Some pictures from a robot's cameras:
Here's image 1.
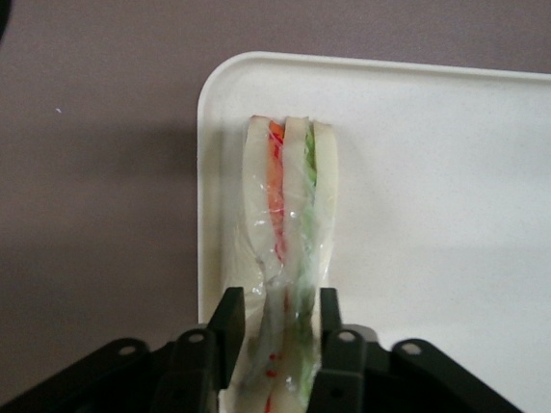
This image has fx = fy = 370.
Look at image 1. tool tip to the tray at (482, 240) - 142 millimeters
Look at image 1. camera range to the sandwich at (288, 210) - 161 millimeters
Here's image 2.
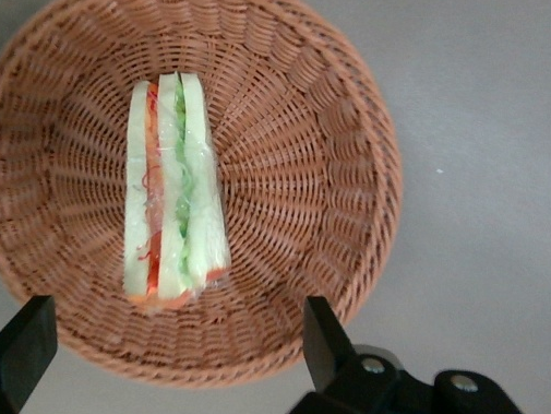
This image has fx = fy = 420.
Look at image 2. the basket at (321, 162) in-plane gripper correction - right: 91 millimeters and up: 31 millimeters
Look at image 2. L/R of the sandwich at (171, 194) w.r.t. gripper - left
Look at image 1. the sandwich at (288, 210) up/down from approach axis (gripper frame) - up: 42 millimeters
